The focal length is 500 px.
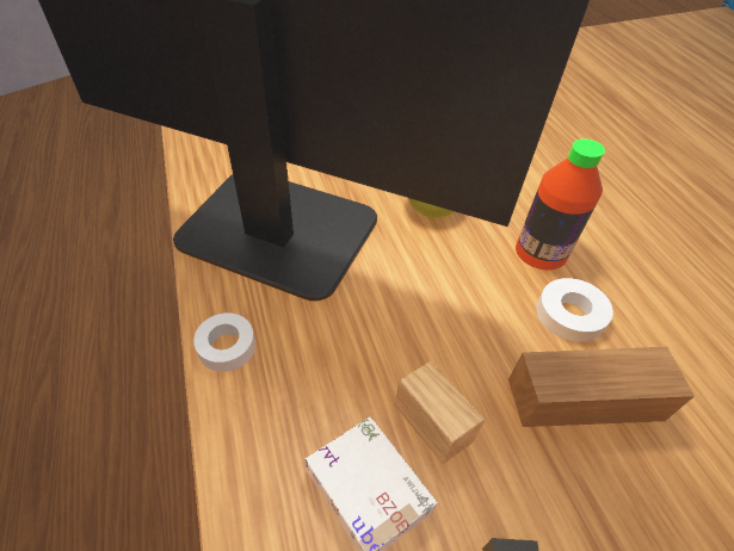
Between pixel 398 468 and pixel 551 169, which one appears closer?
pixel 398 468

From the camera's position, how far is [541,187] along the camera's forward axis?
1.802 feet

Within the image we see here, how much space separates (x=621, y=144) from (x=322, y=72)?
1.744ft

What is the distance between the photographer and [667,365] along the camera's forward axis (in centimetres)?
46.4

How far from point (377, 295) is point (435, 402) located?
171 mm

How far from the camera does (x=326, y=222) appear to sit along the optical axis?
24.71 inches

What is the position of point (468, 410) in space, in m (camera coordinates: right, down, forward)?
(0.085, 0.115, 0.423)

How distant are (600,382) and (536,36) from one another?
28.7cm

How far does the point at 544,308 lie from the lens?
21.27 inches

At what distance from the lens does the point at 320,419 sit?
46.3 cm

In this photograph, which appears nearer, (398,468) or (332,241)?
(398,468)

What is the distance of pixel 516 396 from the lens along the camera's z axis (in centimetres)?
48.3

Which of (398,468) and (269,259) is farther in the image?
(269,259)

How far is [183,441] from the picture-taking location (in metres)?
1.350

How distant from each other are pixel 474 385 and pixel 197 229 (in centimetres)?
37.6

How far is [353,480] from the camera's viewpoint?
1.308 ft

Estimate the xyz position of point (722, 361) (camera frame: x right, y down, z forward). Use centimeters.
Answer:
(35.7, 8.9, 52.9)
